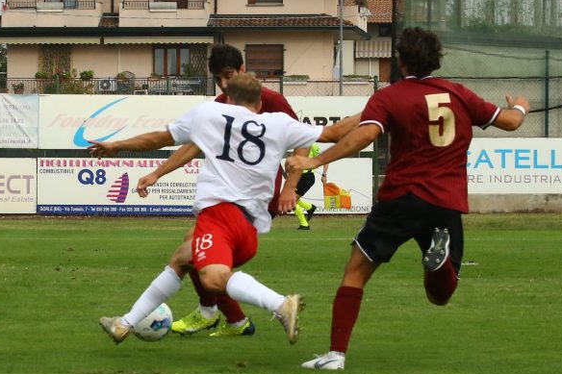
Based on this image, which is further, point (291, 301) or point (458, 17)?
point (458, 17)

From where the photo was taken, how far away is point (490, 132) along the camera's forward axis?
29085 mm

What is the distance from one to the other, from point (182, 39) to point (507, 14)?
3029 centimetres

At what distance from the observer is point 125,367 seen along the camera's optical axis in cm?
756

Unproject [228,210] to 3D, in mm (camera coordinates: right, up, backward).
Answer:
(-317, -139, -7902)

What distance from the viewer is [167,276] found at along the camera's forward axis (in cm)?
824

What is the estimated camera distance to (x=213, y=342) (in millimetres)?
8897

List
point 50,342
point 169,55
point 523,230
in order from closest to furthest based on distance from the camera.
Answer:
point 50,342, point 523,230, point 169,55

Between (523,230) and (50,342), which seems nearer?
(50,342)

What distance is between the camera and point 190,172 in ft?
96.1

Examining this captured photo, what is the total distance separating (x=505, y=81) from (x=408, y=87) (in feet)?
71.3

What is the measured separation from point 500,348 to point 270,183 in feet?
6.05

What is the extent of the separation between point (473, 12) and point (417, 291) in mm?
17249

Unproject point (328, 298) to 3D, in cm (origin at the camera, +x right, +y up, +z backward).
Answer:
(43, -100, -1175)

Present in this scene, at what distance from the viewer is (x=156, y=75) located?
5624 cm

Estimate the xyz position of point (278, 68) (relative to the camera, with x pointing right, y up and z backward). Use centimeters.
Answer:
(-11, 522, -5772)

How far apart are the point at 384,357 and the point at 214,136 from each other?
5.62 feet

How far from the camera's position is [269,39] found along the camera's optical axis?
57877 millimetres

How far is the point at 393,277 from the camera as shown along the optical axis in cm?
1392

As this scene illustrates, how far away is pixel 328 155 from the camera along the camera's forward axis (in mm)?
7372

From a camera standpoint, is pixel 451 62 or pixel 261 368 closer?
pixel 261 368

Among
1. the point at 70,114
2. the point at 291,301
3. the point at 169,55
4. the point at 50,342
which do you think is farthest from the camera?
the point at 169,55

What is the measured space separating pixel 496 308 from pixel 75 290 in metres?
3.96
